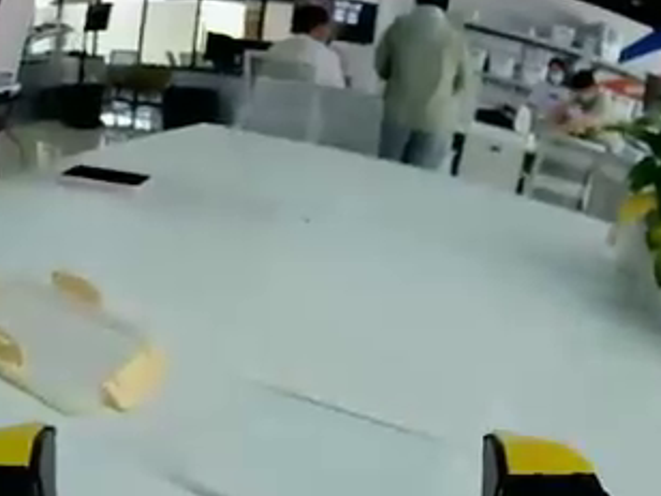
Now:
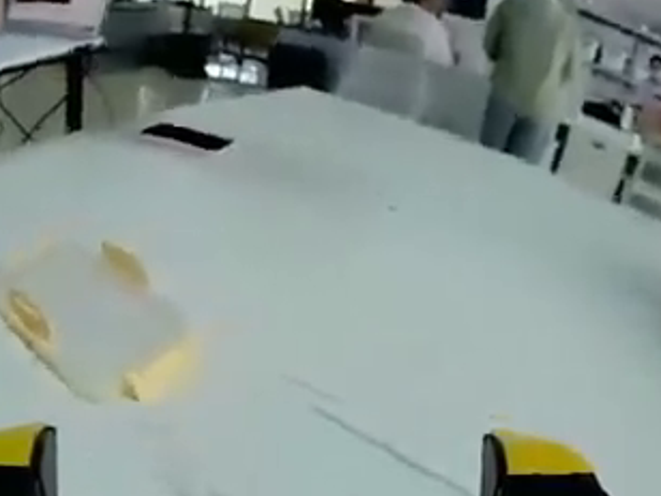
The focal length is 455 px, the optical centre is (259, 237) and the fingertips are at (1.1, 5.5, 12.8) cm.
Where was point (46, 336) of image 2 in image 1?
[16, 359]
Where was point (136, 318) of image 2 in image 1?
[102, 335]
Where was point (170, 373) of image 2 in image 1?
[143, 381]
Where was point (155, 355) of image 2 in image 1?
[124, 366]
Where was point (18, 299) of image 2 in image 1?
out of view
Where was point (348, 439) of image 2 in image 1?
[323, 414]
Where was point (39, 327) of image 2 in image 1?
[9, 351]
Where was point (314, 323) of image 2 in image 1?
[265, 324]
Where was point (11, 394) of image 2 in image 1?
out of view
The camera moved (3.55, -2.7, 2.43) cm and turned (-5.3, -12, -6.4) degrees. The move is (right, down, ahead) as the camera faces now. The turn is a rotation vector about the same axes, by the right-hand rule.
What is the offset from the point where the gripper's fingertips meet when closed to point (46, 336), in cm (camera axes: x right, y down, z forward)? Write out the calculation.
In image 1: (16, 359)
Lens distortion: too large to triangulate
Depth by eye ≈ 28.5 cm
Right of the camera ≈ -14.7 cm
Down from the camera ≈ 6.8 cm
From the fingertips = (right, down, depth) − fingertips = (-14.7, 6.8, 28.5) − (1.1, 5.5, 12.8) = (-15.8, 1.3, 15.7) cm
Would the fingertips close on that exact spot? no
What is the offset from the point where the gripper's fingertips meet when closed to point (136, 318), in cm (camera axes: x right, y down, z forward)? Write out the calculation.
In image 1: (102, 335)
Lens distortion: too large to triangulate
Depth by eye ≈ 34.3 cm
Right of the camera ≈ -9.6 cm
Down from the camera ≈ 6.4 cm
From the fingertips = (right, down, depth) − fingertips = (-9.6, 6.4, 34.3) − (1.1, 5.5, 12.8) = (-10.7, 0.9, 21.5) cm
Would the fingertips close on that exact spot? no
